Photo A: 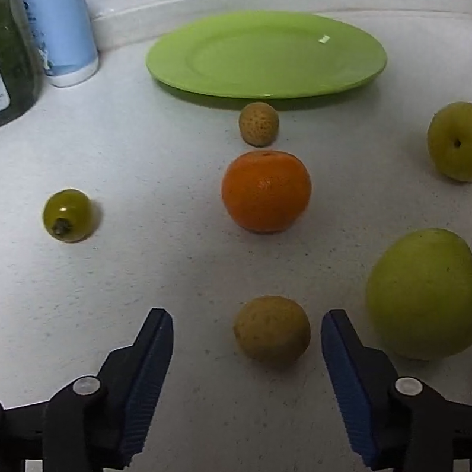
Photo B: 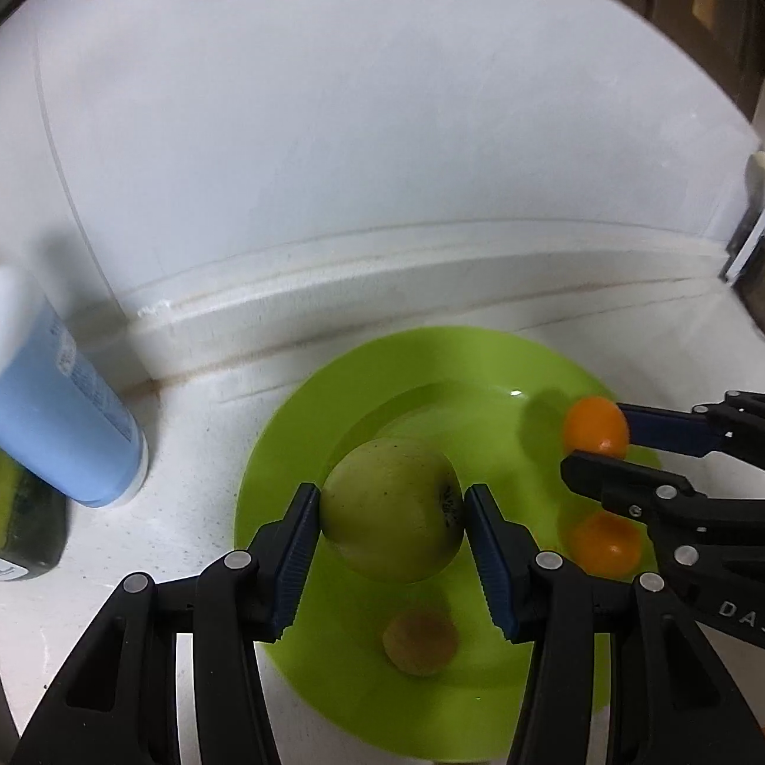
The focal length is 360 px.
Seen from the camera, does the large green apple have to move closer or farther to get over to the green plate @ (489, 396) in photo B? farther
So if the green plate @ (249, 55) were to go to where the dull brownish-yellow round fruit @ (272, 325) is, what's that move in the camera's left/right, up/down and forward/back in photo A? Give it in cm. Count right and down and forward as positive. (+1, +20, -20)
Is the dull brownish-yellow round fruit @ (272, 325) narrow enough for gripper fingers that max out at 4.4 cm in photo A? Yes.
